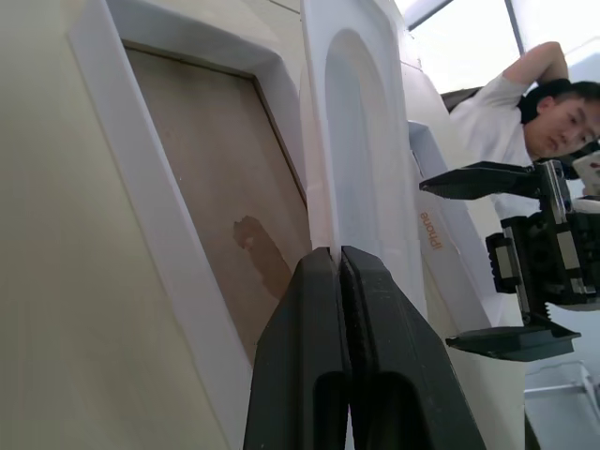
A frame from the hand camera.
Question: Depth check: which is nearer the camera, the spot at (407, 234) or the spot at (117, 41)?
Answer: the spot at (117, 41)

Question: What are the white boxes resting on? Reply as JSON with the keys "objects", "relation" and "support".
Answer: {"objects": "white boxes", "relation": "on", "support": "pale tabletop"}

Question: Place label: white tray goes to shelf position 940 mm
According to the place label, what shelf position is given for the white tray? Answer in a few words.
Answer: 940 mm

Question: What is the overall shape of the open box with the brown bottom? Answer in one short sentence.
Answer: It is rectangular.

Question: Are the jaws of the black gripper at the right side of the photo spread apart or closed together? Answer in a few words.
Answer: Spread apart

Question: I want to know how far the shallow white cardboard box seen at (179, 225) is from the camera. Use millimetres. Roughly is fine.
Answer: 117 mm

